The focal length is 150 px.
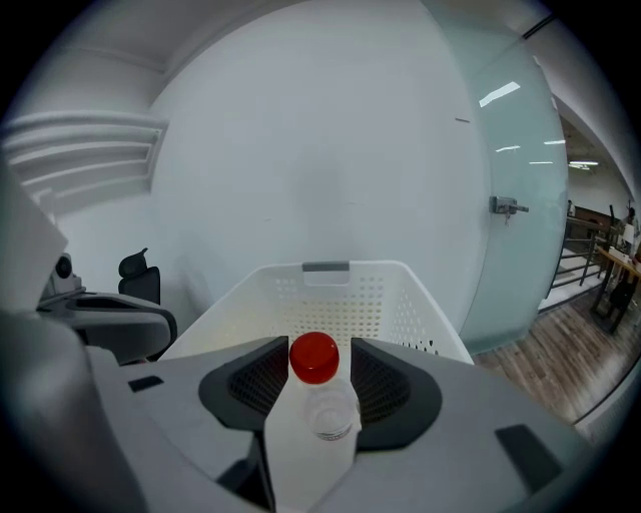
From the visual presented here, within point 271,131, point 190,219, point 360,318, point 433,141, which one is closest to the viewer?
point 360,318

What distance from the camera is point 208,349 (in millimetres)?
150

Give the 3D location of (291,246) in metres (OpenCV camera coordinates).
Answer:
(-0.133, -0.092, 0.804)

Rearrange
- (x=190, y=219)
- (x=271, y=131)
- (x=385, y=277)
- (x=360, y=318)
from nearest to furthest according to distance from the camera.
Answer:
(x=385, y=277)
(x=360, y=318)
(x=271, y=131)
(x=190, y=219)

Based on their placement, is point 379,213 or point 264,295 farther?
point 379,213

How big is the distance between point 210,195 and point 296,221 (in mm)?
605

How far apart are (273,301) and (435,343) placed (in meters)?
0.271

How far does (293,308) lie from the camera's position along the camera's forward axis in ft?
0.979

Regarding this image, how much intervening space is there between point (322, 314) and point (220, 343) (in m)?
0.183

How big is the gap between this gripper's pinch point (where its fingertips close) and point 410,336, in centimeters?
14.7

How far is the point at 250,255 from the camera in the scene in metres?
0.889

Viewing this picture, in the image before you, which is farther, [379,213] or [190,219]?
[190,219]

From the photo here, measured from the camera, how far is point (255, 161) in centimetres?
66.4

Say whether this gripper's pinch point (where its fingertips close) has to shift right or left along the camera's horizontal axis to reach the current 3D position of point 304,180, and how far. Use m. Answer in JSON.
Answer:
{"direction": "left", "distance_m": 0.048}

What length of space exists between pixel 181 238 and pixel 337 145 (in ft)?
4.282

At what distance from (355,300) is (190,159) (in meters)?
1.270

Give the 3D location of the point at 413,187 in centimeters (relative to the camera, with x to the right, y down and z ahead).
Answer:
(42.2, -33.4, 56.0)

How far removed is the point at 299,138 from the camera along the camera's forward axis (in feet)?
1.910

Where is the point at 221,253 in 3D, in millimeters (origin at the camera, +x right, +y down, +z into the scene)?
(-648, -70, 942)

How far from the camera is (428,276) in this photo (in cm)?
68.6

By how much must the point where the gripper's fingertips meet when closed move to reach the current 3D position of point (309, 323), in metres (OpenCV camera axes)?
(-0.007, 0.069, 0.197)

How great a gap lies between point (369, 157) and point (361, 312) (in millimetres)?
635

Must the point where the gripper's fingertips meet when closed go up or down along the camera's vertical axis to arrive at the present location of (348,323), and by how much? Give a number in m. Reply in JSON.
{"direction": "down", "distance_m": 0.063}

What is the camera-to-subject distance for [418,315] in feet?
0.516

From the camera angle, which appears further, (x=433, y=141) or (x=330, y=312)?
(x=433, y=141)

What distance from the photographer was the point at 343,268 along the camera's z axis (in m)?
0.252

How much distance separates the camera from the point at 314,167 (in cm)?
62.4
